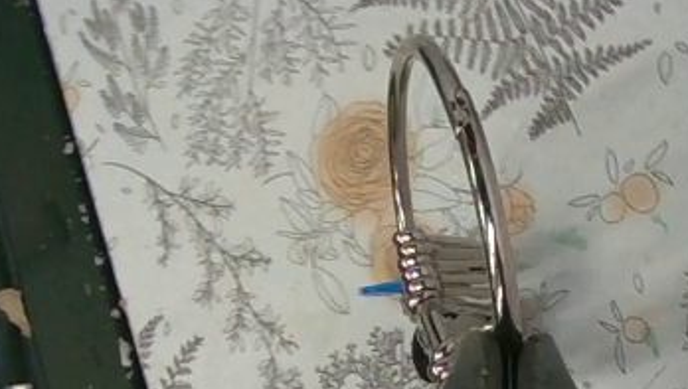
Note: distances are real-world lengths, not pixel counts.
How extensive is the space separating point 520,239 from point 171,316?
0.139 metres

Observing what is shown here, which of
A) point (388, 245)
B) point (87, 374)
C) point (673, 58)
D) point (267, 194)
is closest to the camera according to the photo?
point (673, 58)

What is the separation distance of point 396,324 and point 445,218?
40 millimetres

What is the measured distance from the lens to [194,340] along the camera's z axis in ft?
1.083

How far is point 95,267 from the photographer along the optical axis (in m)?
0.357

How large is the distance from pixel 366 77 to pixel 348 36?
18 millimetres

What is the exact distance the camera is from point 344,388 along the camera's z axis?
29.8 centimetres

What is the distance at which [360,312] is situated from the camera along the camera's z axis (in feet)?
0.981

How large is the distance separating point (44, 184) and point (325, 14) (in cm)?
13.8

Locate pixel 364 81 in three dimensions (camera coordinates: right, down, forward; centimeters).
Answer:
(0.9, -4.0, 31.3)

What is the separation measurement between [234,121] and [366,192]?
63mm

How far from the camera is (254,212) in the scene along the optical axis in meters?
0.327

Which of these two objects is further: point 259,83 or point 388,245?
point 259,83

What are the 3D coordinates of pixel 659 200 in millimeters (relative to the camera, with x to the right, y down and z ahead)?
(98, 1, 255)

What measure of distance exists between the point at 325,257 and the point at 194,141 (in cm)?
7.4

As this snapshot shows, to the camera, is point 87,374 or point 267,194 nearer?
point 267,194

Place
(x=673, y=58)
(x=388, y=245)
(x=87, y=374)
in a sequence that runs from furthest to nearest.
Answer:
(x=87, y=374) → (x=388, y=245) → (x=673, y=58)

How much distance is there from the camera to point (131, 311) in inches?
13.61

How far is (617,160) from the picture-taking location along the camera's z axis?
264 millimetres

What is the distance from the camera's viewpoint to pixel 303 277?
1.024ft

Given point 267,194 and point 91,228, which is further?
point 91,228

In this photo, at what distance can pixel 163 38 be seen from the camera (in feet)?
1.182

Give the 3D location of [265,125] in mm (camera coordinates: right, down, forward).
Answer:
(-27, -25, 330)
